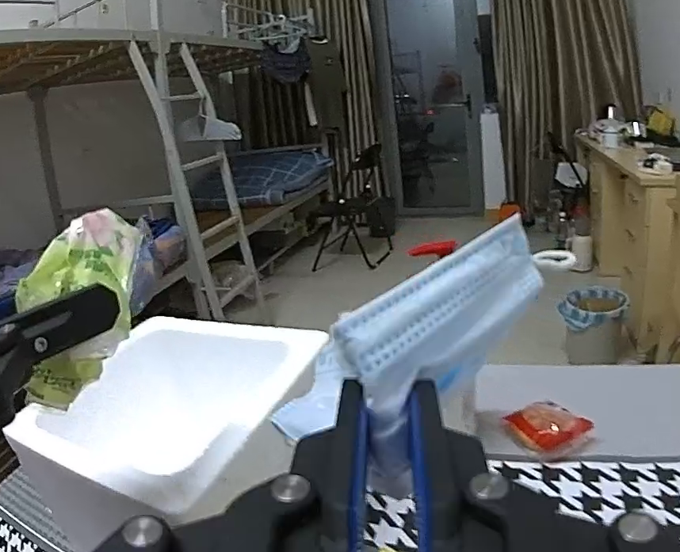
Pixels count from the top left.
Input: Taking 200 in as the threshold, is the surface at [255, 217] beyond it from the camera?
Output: No
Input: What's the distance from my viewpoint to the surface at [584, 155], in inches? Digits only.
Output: 116.7
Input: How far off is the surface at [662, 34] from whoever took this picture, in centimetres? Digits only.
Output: 226.2
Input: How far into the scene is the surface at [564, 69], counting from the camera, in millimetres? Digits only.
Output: 3135
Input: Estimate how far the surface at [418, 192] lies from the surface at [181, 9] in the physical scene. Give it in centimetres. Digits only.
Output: 252.9
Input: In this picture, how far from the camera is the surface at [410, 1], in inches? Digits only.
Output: 137.8
